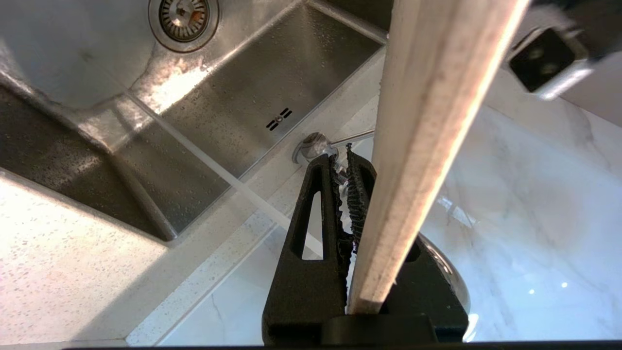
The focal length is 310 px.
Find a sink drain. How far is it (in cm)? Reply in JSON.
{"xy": [182, 18], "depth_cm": 45.9}
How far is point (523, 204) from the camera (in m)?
0.542
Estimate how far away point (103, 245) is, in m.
0.344
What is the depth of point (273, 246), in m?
0.536
